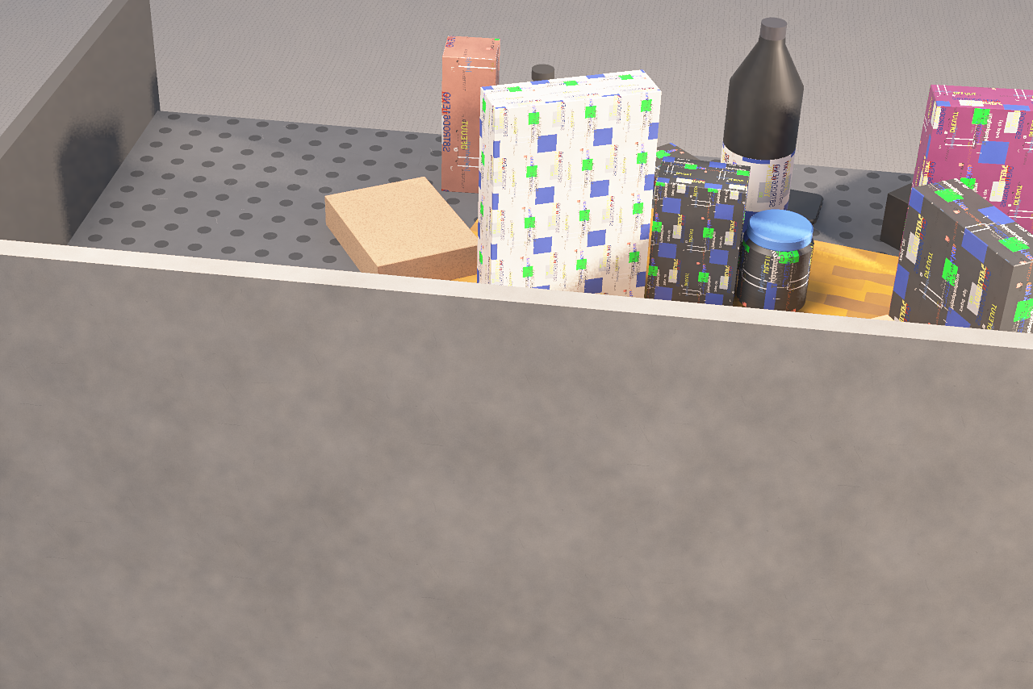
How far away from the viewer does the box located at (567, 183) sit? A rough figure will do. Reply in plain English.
The box located at (567, 183) sits about 1.9 m away.
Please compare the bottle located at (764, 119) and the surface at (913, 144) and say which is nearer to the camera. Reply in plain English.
The bottle located at (764, 119) is closest.
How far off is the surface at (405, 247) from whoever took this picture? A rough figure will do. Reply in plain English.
I'd estimate 2.0 m.
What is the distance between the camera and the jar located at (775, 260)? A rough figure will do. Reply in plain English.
It's about 2.0 m away.
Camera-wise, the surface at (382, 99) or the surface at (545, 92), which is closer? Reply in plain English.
The surface at (545, 92) is nearer.
